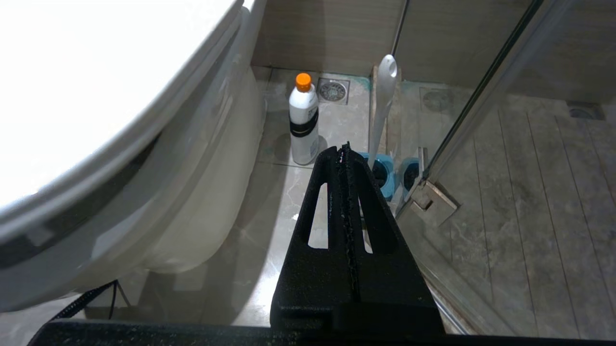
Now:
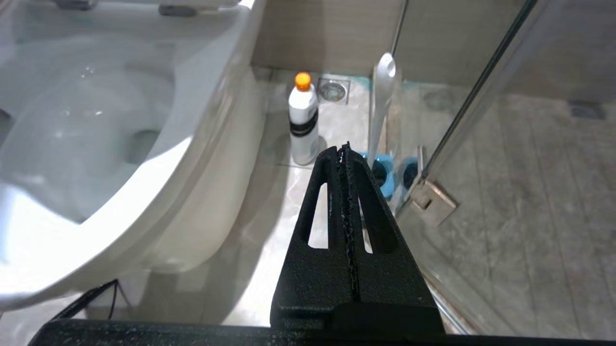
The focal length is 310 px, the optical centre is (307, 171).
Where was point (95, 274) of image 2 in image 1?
[95, 273]
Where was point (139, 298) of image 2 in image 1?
[137, 298]
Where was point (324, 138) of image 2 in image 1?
[324, 138]
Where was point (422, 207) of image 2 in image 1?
[423, 208]
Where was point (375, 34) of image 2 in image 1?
[375, 35]
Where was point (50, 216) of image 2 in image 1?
hidden
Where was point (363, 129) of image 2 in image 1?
[363, 130]
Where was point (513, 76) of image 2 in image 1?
[514, 77]
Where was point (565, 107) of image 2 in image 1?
[564, 108]
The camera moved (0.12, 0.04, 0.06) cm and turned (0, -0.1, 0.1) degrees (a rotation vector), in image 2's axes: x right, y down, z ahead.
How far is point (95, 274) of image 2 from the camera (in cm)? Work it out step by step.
Match in image 1: (95, 273)
Lens distortion: small
With the camera's turn undone = (95, 273) rotated by (0, 0.1, -0.1) degrees = (96, 273)
Shift in x = 96 - 95 = 1 px, too small to triangulate
Depth by eye ≈ 33.6 cm
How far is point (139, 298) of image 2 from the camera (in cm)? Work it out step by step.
Match in image 1: (137, 298)
Lens distortion: small
With the camera's turn undone = (137, 298) rotated by (0, 0.1, -0.1) degrees = (138, 298)
Shift in x = 138 - 139 = -1 px, too small to triangulate
Depth by eye ≈ 68.6 cm
